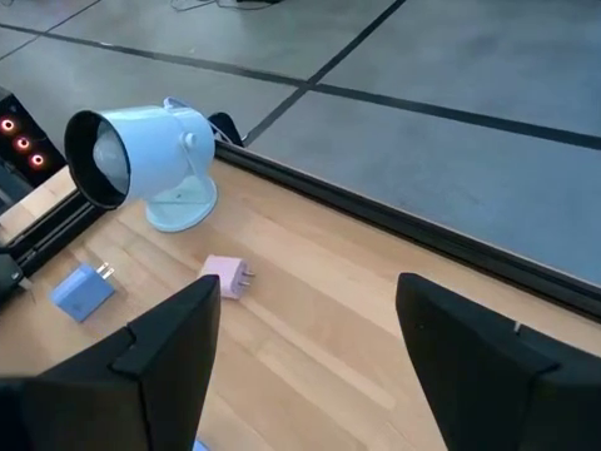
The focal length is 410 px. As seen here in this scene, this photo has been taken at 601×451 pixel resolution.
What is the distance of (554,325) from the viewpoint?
0.35m

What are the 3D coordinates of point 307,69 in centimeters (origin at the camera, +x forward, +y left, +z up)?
(241.6, -3.7, 92.6)

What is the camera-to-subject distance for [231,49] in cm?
284.6

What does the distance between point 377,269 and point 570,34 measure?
7.409 ft

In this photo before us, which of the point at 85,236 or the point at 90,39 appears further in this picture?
the point at 90,39

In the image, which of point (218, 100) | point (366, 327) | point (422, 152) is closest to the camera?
point (366, 327)

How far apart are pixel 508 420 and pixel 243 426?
0.33 m

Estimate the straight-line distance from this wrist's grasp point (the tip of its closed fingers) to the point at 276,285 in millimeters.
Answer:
339

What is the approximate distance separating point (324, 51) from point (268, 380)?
8.089 ft

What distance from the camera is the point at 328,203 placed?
49.8cm

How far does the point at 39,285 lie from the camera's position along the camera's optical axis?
52.4 centimetres

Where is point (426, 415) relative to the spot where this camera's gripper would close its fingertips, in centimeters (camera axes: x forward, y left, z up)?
(22.2, -9.7, -13.4)

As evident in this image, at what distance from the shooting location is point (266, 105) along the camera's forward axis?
7.411 feet

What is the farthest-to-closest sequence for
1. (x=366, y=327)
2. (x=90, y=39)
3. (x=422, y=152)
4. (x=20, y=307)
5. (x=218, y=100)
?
(x=90, y=39)
(x=218, y=100)
(x=422, y=152)
(x=20, y=307)
(x=366, y=327)

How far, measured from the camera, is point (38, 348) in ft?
1.50

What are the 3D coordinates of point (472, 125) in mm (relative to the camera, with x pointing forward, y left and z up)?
(1780, -732, 426)

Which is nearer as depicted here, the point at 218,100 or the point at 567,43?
the point at 567,43

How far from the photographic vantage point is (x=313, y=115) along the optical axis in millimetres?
2090

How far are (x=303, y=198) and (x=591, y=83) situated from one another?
6.101ft

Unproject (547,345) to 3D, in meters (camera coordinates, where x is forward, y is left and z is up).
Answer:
(0.069, -0.040, -0.020)

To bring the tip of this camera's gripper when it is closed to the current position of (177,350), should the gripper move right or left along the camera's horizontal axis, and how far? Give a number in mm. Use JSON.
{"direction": "left", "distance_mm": 26}

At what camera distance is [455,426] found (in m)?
0.08

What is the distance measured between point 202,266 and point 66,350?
0.587 ft

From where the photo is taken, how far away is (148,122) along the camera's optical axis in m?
0.44

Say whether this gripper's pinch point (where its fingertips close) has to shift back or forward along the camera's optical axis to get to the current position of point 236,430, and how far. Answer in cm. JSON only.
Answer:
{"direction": "forward", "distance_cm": 24.4}

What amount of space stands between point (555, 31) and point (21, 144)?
2803mm
